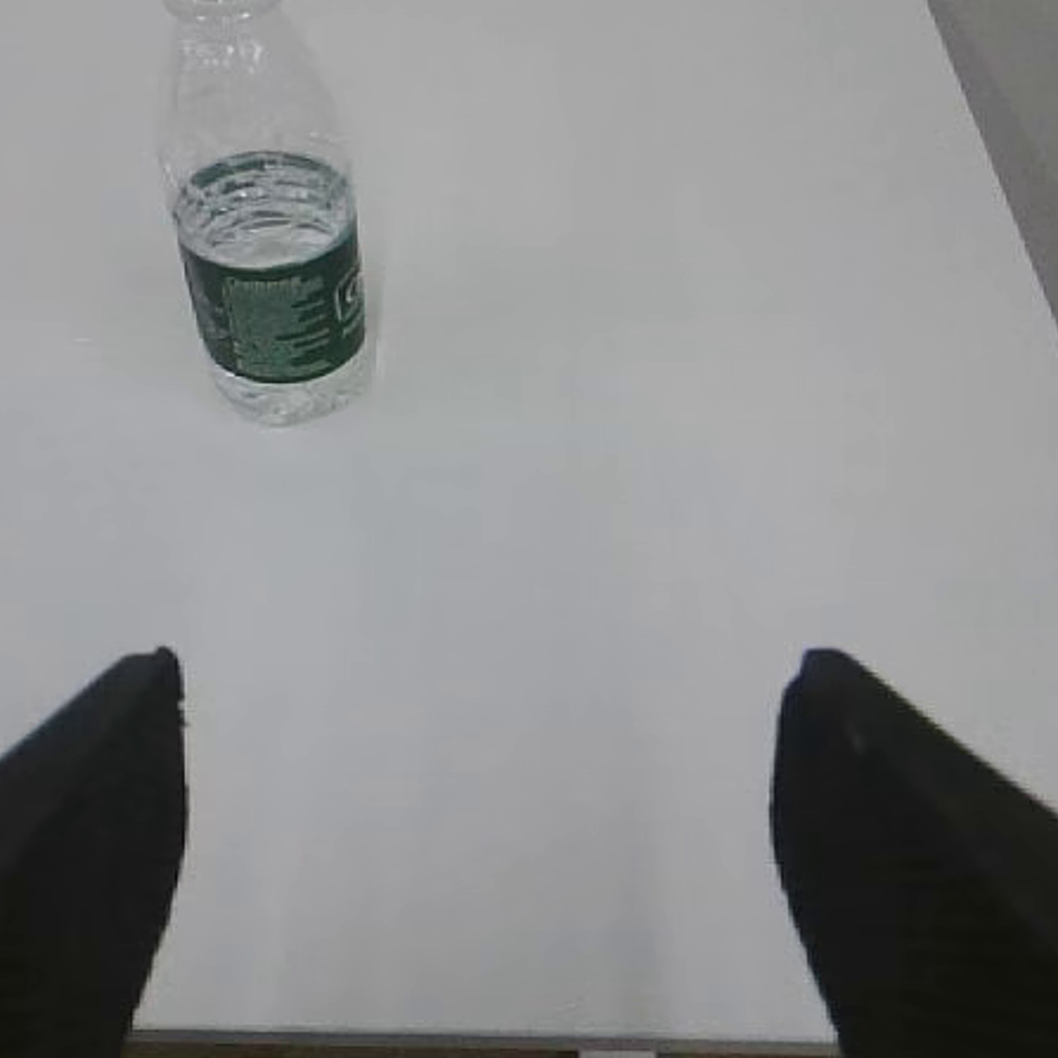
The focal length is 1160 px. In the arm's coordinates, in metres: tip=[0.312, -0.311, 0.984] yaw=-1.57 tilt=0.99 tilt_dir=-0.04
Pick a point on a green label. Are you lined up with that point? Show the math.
Green label: at (287, 323)
Going straight down, the gripper lands at: (406, 996)
Offset right in the image ≈ -0.045 m
Offset up in the image ≈ 0.195 m
Image right, in the arm's axes = (cos(yaw), sin(yaw)) = (cos(-1.57), sin(-1.57)) = (0.001, -1.000)
Image up, in the arm's axes = (-sin(yaw), cos(yaw)) = (1.000, 0.001)
Move = offset right * image right + offset up * image up = -0.045 * (0.001, -1.000) + 0.195 * (1.000, 0.001) = (0.195, 0.045) m
New position = tip + move = (0.312, -0.311) + (0.195, 0.045) = (0.507, -0.266) m
Length of the move = sqrt(0.195^2 + 0.045^2) = 0.200 m
Lined up (within 0.02 m)? 0.200 >= 0.02, so no
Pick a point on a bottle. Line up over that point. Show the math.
Bottle: at (252, 152)
Going straight down, the gripper lands at: (406, 996)
Offset right in the image ≈ -0.054 m
Offset up in the image ≈ 0.218 m
Image right, in the arm's axes = (cos(yaw), sin(yaw)) = (cos(-1.57), sin(-1.57)) = (0.001, -1.000)
Image up, in the arm's axes = (-sin(yaw), cos(yaw)) = (1.000, 0.001)
Move = offset right * image right + offset up * image up = -0.054 * (0.001, -1.000) + 0.218 * (1.000, 0.001) = (0.218, 0.054) m
New position = tip + move = (0.312, -0.311) + (0.218, 0.054) = (0.530, -0.257) m
Length of the move = sqrt(0.218^2 + 0.054^2) = 0.225 m
Lined up before moving (within 0.02 m)? 0.225 >= 0.02, so no
